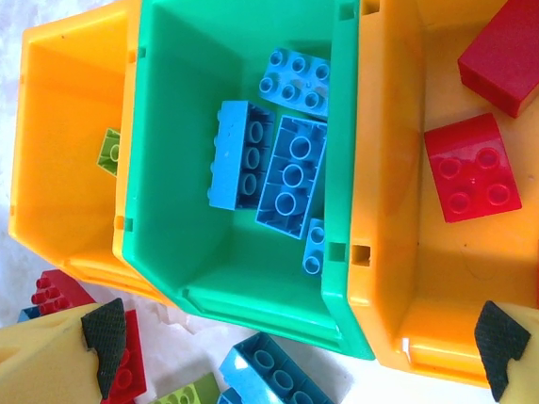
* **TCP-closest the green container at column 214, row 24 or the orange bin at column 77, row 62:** The green container
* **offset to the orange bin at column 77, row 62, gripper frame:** Left 16.2 cm, then up 3.4 cm, then forward 21.5 cm
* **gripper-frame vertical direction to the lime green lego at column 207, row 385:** Down
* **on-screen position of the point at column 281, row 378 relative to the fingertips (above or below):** Below
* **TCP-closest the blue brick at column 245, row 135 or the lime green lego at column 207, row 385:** The blue brick
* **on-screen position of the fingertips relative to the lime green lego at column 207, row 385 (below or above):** Above
